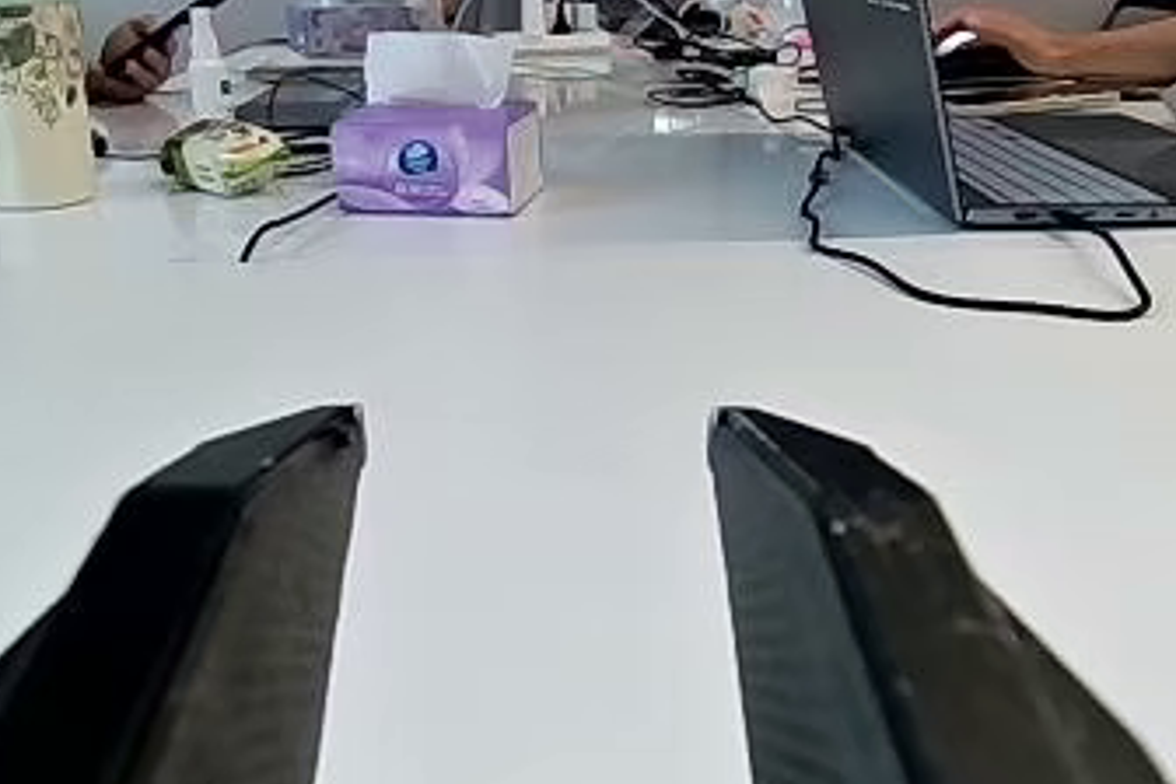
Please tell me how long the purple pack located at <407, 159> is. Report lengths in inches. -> I'd guess 5.3 in.
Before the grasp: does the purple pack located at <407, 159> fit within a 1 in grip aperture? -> no
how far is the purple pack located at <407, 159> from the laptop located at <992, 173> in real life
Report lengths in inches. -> My estimate is 15.2 in.
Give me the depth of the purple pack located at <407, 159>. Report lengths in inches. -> The purple pack located at <407, 159> sits about 26.4 in away.
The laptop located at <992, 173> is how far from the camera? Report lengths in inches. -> It's about 27.8 in away.
